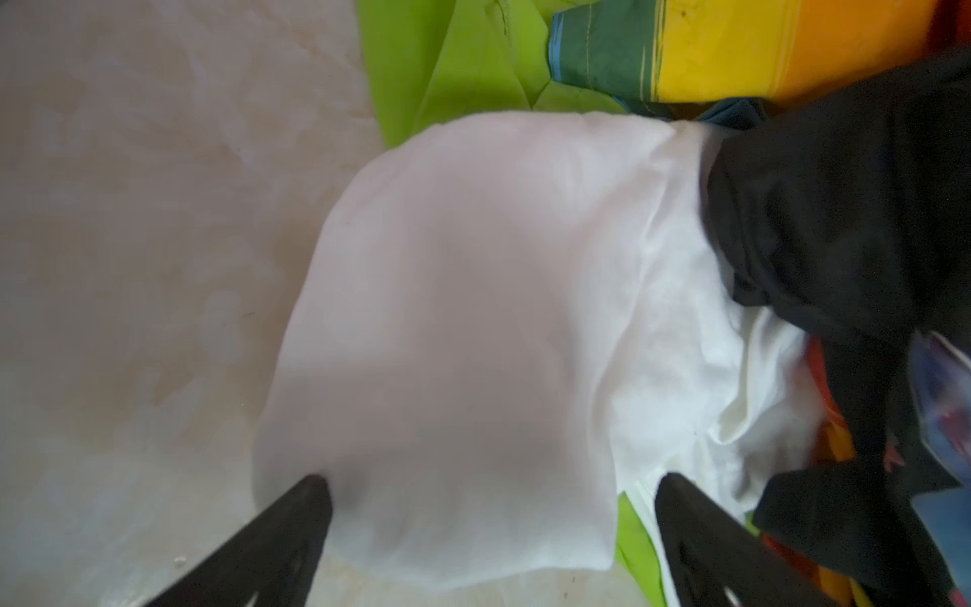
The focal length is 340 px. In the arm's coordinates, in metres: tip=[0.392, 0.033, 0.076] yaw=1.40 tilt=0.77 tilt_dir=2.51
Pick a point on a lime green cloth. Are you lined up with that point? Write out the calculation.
Lime green cloth: pixel (453, 55)
Going straight down, the gripper lands at: (430, 450)
Offset right in the image ≈ -0.006 m, after correcting for the viewing angle (in raw pixels, the point is right of the landing spot)
Offset up in the image ≈ 0.154 m
Image right, in the arm's axes = (cos(yaw), sin(yaw)) = (cos(1.40), sin(1.40)) = (0.170, 0.985)
Image up, in the arm's axes = (-sin(yaw), cos(yaw)) = (-0.985, 0.170)
Move = offset right × image right + offset up × image up = -0.006 × (0.170, 0.985) + 0.154 × (-0.985, 0.170) = (-0.153, 0.020) m
Target = tip + move = (0.392, 0.033) + (-0.153, 0.020) = (0.239, 0.053) m
Length of the move = √((-0.153)² + 0.020²) = 0.154 m
Lined up (within 0.02 m)? 0.154 ≥ 0.02, so no
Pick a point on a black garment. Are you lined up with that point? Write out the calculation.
Black garment: pixel (841, 188)
Going straight down, the gripper lands at: (430, 450)
Offset right in the image ≈ 0.132 m
Offset up in the image ≈ 0.097 m
Image right, in the arm's axes = (cos(yaw), sin(yaw)) = (cos(1.40), sin(1.40)) = (0.170, 0.985)
Image up, in the arm's axes = (-sin(yaw), cos(yaw)) = (-0.985, 0.170)
Move = offset right × image right + offset up × image up = 0.132 × (0.170, 0.985) + 0.097 × (-0.985, 0.170) = (-0.073, 0.147) m
Target = tip + move = (0.392, 0.033) + (-0.073, 0.147) = (0.319, 0.180) m
Length of the move = √((-0.073)² + 0.147²) = 0.164 m
Lined up (within 0.02 m)? 0.164 ≥ 0.02, so no
